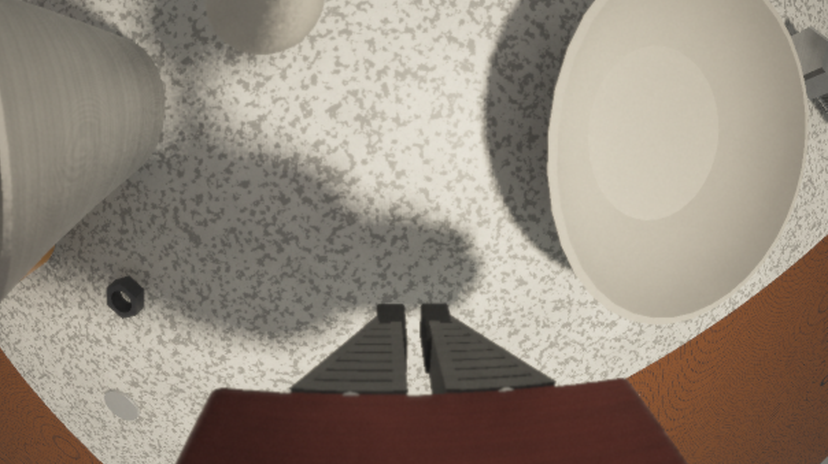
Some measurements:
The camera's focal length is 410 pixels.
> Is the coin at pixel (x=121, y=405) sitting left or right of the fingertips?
left
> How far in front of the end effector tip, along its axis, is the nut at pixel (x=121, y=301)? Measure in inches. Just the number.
0.6
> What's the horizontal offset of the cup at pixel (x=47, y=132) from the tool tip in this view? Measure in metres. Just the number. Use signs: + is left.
0.077
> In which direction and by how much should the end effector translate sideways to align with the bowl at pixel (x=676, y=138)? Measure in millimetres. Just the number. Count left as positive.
-113
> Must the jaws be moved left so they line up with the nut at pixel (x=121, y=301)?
Yes.
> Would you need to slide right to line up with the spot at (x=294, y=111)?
No.
